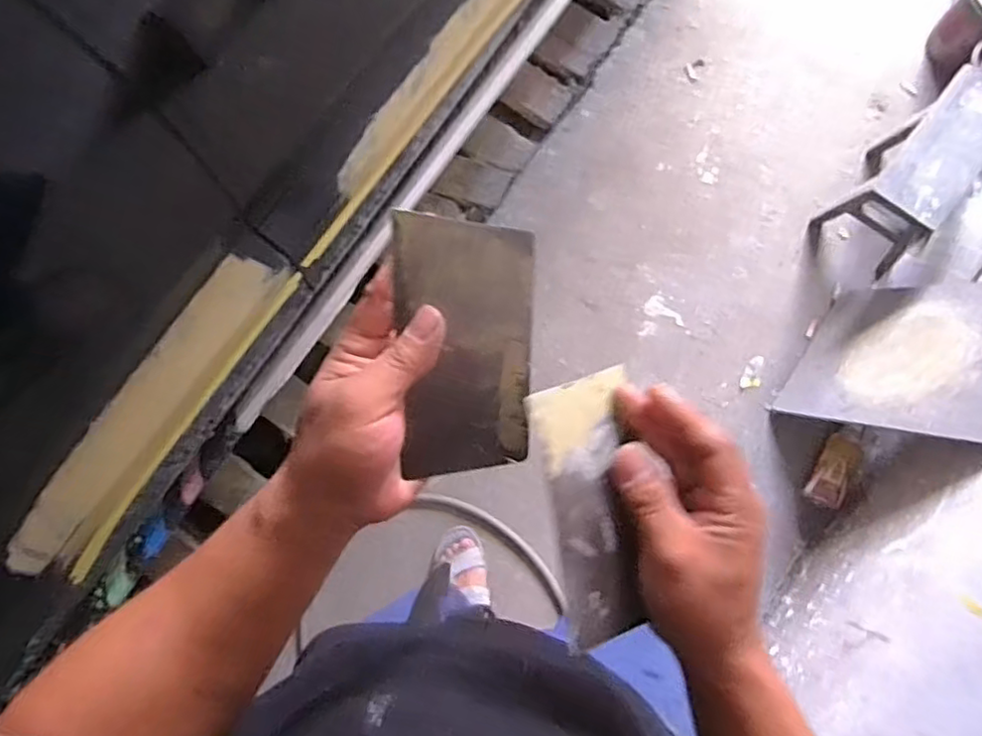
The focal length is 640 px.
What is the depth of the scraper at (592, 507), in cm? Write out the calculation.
Edge pixels: (571, 380), (619, 635)
Physical size ≈ 13.3 cm
Apparent size = √((619 - 571)² + (635 - 380)²) = 259 px
Depth = focal length × physical size / apparent size = 640 × 13.3 / 259 = 32.9 cm
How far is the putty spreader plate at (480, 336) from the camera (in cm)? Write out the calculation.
Edge pixels: (462, 220), (462, 472)
Physical size ≈ 12.9 cm
Apparent size = 472 - 220 = 252 px
Depth = focal length × physical size / apparent size = 640 × 12.9 / 252 = 32.8 cm
